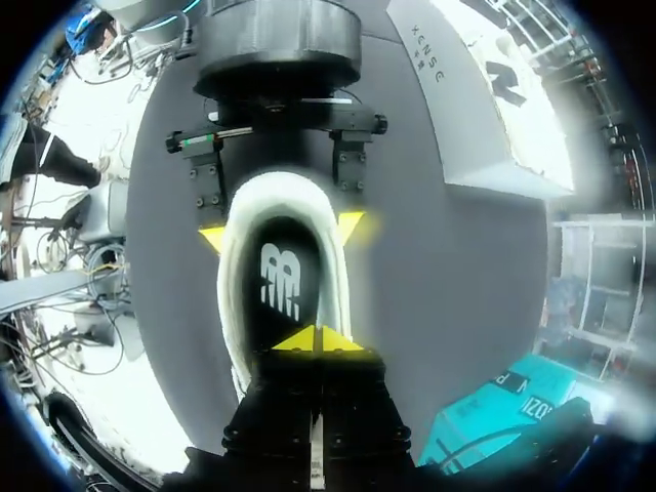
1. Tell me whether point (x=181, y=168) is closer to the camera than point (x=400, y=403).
Yes.
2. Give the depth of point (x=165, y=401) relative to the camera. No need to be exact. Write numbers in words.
Eighteen centimetres.
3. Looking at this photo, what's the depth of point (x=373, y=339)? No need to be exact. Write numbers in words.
Twenty-one centimetres.
